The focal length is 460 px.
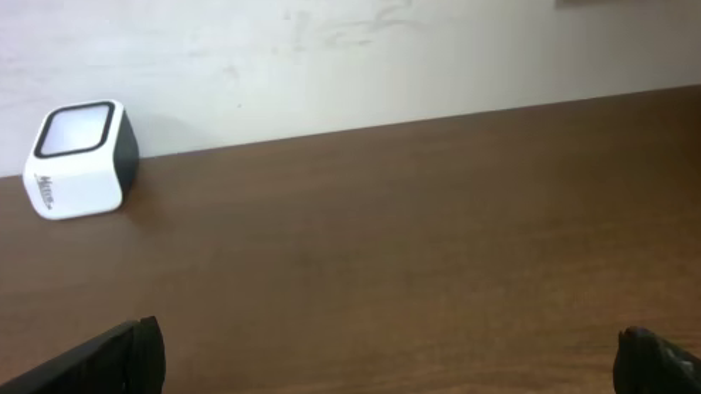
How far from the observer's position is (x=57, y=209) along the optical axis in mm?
505

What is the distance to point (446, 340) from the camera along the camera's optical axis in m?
0.308

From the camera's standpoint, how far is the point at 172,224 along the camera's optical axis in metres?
0.480

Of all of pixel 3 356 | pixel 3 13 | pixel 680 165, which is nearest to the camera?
pixel 3 356

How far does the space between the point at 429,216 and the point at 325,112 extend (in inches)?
9.80

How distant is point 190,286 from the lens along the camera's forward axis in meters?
0.391

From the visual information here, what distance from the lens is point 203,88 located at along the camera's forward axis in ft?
1.932

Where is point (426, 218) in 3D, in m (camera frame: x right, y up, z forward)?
(0.072, -0.020, 0.432)

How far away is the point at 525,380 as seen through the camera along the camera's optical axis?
10.81 inches

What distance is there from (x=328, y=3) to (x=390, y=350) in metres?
0.414

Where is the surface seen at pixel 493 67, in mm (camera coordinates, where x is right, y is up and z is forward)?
(192, 174, 601)

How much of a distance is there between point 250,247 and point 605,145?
41.1 cm

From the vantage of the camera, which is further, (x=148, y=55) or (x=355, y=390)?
(x=148, y=55)

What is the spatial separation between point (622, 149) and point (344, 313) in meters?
0.380

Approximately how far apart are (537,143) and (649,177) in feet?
0.423

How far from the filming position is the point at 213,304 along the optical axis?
1.210ft

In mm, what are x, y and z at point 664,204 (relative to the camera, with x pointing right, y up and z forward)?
(291, -7, 406)

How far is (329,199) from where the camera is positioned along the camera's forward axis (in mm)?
484

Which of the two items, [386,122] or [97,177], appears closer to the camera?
[97,177]

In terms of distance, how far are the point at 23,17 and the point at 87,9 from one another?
0.233ft

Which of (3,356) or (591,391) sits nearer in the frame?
(591,391)

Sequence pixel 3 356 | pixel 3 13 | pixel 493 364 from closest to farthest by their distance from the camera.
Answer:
pixel 493 364 → pixel 3 356 → pixel 3 13

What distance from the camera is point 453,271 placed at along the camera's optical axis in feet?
1.204
